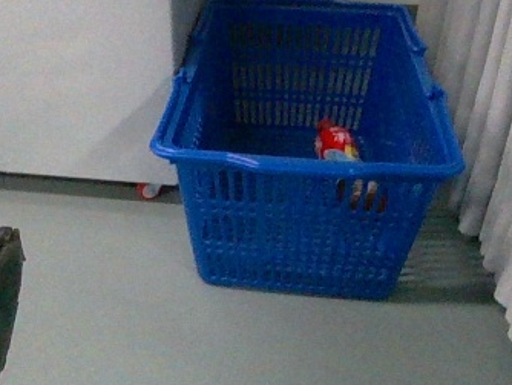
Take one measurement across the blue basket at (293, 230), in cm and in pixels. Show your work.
Actual span ≈ 32.9 cm
Edge pixels: (154, 136), (461, 158)
Apparent span = √((461 − 154)² + (158 − 136)²) = 308 px
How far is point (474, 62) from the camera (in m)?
0.879
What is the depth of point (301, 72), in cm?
105.0
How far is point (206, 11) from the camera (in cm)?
93.8
